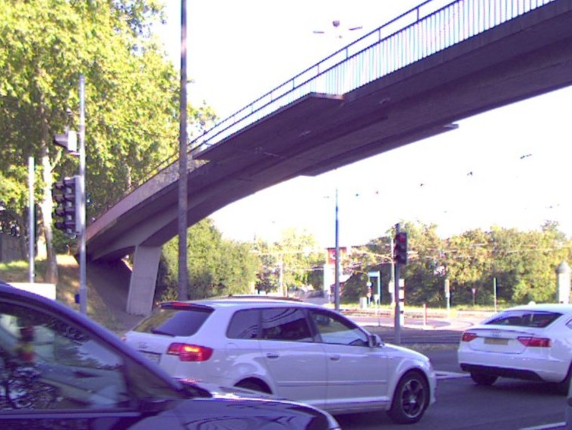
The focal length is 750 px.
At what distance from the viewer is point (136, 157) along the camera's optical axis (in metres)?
54.8

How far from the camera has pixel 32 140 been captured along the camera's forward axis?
146 feet

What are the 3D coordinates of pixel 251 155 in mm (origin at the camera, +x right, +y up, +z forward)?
(-1329, 2066, 27944)

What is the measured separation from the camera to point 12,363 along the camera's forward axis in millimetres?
3213

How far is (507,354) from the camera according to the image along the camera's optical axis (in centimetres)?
1215

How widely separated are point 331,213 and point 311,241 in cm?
3002

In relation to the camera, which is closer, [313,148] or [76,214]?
[76,214]

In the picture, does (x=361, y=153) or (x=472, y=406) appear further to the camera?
(x=361, y=153)

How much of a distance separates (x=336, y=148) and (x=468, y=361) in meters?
13.5

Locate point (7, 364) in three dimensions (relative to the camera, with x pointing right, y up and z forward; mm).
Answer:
(-1443, -737, 3674)

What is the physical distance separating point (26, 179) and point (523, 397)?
37170 mm

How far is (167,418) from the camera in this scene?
9.23 feet

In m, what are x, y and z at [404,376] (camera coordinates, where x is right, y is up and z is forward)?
(1.41, -1.88, 9.15)

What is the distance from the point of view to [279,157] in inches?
1047

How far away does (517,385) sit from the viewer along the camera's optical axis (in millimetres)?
13083

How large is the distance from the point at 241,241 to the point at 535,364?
4254 centimetres

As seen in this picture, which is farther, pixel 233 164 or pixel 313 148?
pixel 233 164

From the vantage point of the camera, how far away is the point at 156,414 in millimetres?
2796

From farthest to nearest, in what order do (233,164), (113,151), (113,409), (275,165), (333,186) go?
(113,151), (333,186), (233,164), (275,165), (113,409)

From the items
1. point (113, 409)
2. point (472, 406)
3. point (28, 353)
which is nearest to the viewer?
point (113, 409)

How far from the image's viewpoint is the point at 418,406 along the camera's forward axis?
9.24 meters

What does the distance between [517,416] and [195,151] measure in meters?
19.1

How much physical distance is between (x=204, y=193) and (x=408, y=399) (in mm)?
24177
